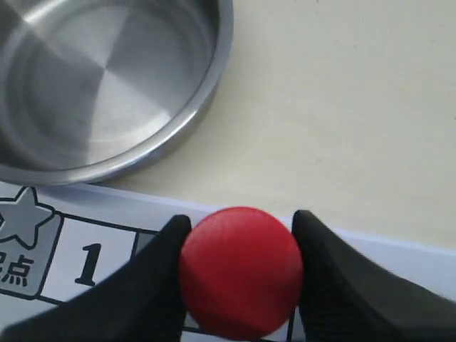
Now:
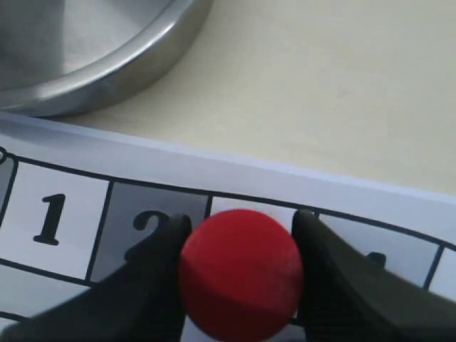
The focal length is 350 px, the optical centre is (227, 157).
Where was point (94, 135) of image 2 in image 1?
[124, 195]
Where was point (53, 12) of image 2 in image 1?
[94, 99]
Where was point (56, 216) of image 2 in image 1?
[93, 261]
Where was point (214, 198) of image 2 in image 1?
hidden
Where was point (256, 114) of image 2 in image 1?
[252, 177]
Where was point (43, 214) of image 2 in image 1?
[83, 261]
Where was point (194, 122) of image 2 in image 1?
[203, 184]
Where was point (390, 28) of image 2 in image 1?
[355, 109]
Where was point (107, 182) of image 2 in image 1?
[134, 233]
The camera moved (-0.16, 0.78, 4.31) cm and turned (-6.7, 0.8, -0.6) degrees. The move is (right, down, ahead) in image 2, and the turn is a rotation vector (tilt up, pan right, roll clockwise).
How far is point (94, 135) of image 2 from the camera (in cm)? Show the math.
In image 1: (124, 195)
Lens distortion: small
Without the rotation = (124, 195) rotated by (6.7, -0.8, 0.6) degrees = (119, 153)
Parallax in x = 119 - 94 = 25 px
Pixels from centre = 119 - 227 = -108 px
Depth = (focal length · move right - pixels from centre · move ahead) / parallax = (350 · (-0.16) - (-108) · 4.31) / 25 = (-56 - (-465.48)) / 25 = 409.48 / 25 = 16.4 cm
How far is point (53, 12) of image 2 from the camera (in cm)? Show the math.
In image 1: (94, 99)
Lens distortion: small
Without the rotation = (94, 99) rotated by (6.7, -0.8, 0.6) degrees = (86, 54)
Parallax in y = 54 - 12 = 42 px
Pixels from centre = 54 - 157 = -103 px
Depth = (focal length · move down - pixels from centre · move ahead) / parallax = (350 · 0.78 - (-103) · 4.31) / 42 = (273 - (-443.93)) / 42 = 716.93 / 42 = 17.1 cm
